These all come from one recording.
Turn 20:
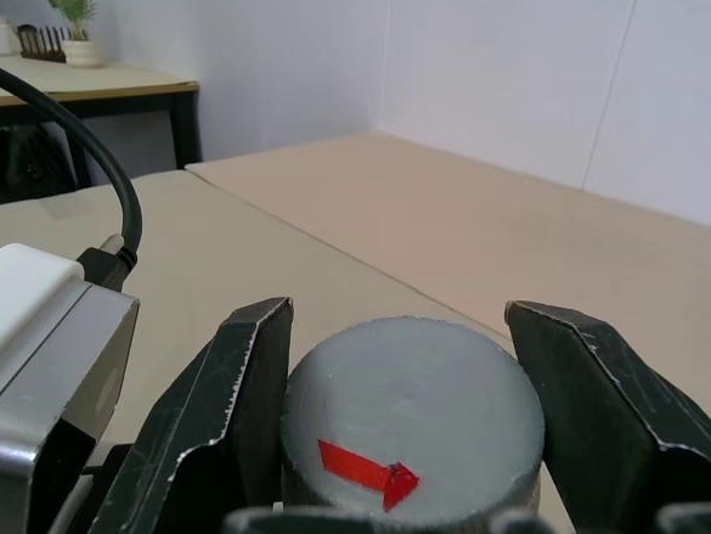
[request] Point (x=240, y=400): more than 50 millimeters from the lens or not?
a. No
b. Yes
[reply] b
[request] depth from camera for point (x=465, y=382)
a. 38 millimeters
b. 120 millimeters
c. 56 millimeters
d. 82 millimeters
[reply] d
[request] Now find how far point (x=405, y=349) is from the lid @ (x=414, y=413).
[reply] 15 millimeters
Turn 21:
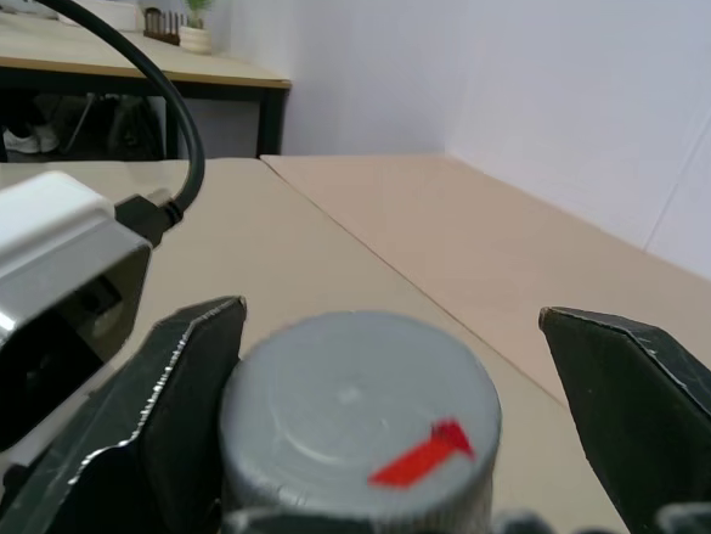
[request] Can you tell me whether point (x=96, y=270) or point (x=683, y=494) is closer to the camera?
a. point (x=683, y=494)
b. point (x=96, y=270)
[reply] a
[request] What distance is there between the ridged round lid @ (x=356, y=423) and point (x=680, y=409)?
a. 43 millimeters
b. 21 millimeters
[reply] a
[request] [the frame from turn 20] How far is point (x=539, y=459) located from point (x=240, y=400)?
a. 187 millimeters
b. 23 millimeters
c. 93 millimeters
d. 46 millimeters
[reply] d
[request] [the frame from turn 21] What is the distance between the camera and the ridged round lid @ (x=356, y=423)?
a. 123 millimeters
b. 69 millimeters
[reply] b
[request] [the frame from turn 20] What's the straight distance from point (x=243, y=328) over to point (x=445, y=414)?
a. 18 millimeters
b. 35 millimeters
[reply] b
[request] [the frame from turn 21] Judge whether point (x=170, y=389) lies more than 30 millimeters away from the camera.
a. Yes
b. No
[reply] a
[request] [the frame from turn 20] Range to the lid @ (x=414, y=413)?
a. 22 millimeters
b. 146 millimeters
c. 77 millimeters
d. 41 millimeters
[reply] c
